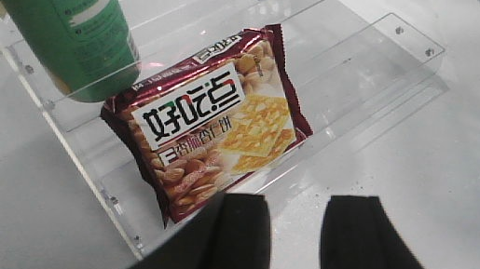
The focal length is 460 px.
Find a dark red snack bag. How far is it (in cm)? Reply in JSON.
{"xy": [210, 120], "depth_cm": 33.8}
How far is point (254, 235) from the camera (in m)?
0.095
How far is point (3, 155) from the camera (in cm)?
43.6
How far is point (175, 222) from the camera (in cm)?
36.4
